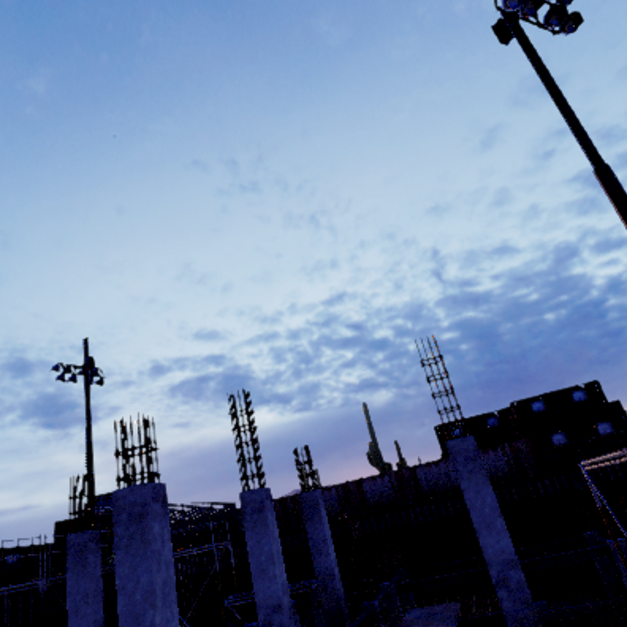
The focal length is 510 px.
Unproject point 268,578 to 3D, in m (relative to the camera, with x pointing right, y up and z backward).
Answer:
(-1.07, -5.92, -11.58)

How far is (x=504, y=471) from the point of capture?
117 ft

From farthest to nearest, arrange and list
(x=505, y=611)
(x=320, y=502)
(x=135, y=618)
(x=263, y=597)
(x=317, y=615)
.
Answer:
(x=317, y=615) > (x=320, y=502) > (x=263, y=597) > (x=505, y=611) > (x=135, y=618)

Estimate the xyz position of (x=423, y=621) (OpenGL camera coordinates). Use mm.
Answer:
(3115, -8942, -15482)

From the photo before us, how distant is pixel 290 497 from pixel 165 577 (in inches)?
1294

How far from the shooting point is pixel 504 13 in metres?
14.2

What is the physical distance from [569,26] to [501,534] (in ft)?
43.3

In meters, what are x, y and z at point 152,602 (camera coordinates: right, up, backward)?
(-2.27, -4.02, -7.10)

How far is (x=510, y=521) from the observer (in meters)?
32.7

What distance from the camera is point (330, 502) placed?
3798cm

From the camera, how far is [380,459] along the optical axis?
48966mm

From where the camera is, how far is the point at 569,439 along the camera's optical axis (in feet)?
116

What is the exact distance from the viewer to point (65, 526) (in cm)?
2699

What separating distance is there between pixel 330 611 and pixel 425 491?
884 inches

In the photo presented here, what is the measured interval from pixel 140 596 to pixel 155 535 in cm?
78

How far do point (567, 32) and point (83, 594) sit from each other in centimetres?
1936

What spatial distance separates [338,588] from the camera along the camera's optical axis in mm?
15787

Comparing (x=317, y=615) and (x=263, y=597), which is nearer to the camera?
(x=263, y=597)

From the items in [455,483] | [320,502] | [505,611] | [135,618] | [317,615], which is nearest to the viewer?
[135,618]

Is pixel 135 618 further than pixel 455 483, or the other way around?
pixel 455 483

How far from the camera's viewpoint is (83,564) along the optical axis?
12.8m

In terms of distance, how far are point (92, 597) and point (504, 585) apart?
9.69 m
